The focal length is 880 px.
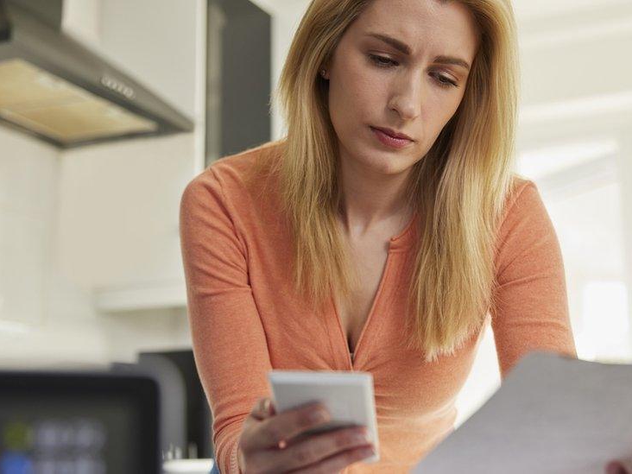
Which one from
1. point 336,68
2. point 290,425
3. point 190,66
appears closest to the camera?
point 290,425

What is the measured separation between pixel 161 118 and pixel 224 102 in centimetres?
34

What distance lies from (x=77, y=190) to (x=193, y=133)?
1.55 feet

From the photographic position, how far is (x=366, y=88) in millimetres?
1107

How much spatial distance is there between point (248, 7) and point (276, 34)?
0.70ft

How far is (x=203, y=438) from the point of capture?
287 cm

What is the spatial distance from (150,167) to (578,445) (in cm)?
230

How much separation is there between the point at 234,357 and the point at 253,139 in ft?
6.95

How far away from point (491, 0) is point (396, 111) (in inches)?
8.0

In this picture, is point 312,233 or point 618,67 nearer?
point 312,233

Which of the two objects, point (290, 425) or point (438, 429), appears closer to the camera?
point (290, 425)

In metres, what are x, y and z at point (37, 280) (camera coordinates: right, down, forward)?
(-0.89, 0.14, 2.83)

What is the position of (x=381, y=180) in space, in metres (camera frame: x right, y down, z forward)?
(0.09, -0.08, 1.24)

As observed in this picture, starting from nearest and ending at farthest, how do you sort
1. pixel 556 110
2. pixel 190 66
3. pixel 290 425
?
pixel 290 425
pixel 190 66
pixel 556 110

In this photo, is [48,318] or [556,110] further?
[556,110]

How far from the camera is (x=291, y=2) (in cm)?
334

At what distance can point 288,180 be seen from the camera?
121 cm

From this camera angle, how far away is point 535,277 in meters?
1.10

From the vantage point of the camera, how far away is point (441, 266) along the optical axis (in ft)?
3.86

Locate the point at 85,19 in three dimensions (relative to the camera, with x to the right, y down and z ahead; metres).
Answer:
(-0.75, -0.71, 2.87)

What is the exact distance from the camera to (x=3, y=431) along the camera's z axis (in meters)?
0.26

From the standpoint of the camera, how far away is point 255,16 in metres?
3.17

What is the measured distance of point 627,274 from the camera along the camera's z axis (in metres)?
3.31
